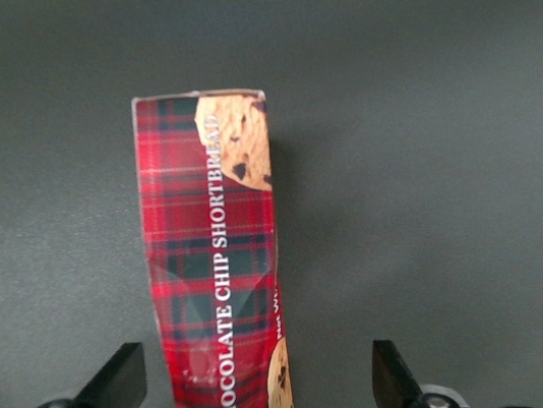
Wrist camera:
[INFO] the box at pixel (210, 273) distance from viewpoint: 12.0 centimetres.
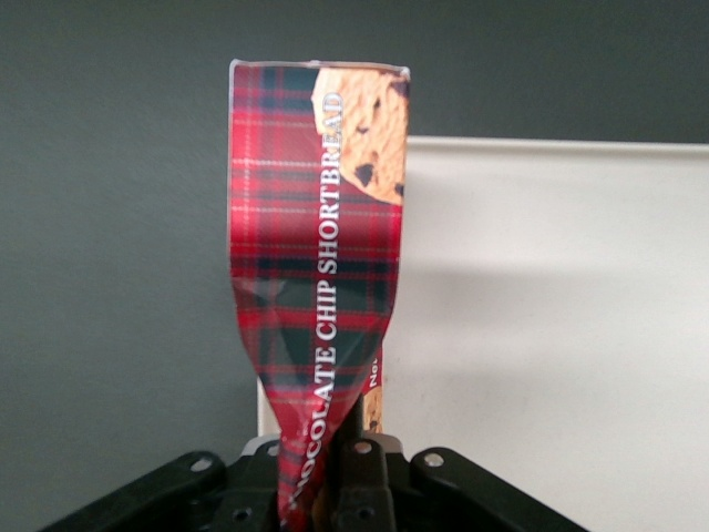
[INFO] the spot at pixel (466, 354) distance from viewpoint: 25.8 centimetres.
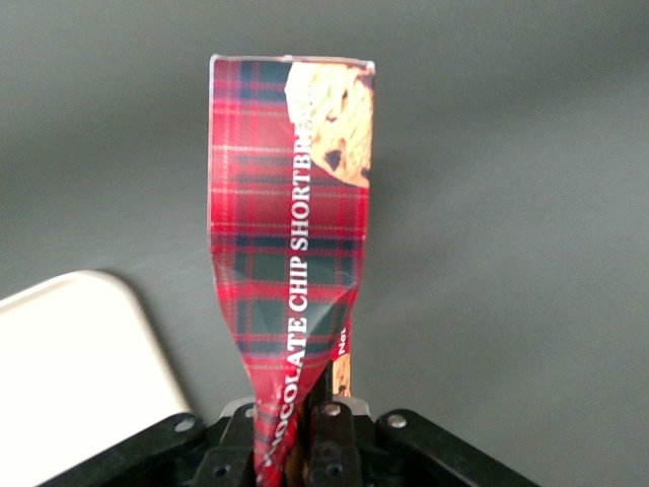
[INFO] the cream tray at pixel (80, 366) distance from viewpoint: 24.5 centimetres.
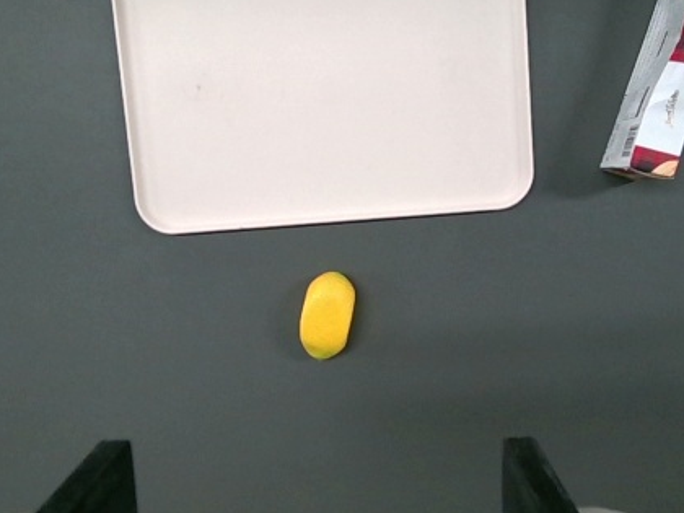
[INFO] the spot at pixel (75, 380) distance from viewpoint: 61.3 centimetres.
